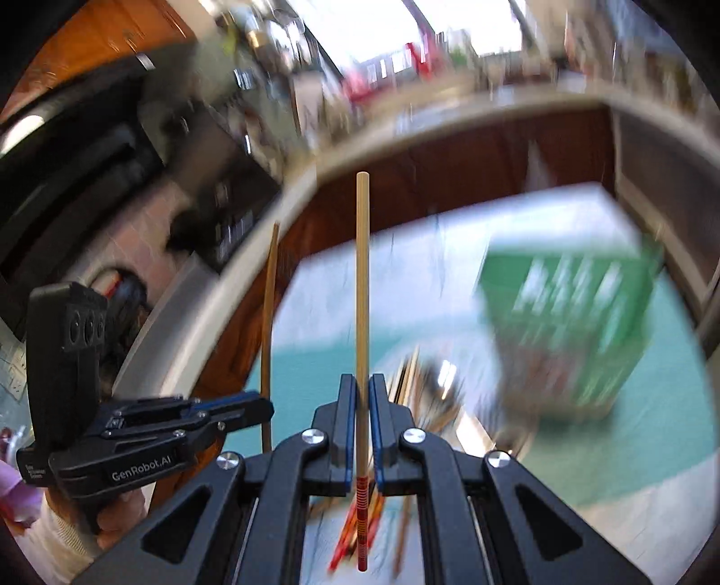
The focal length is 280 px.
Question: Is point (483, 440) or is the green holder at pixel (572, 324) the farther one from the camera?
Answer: point (483, 440)

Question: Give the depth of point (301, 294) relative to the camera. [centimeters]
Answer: 54.1 cm

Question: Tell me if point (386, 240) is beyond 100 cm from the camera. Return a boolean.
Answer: false

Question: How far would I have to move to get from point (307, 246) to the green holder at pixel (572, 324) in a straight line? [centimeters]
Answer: 76.0 cm

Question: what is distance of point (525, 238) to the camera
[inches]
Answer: 13.3 in

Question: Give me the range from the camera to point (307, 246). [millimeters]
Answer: 801 mm

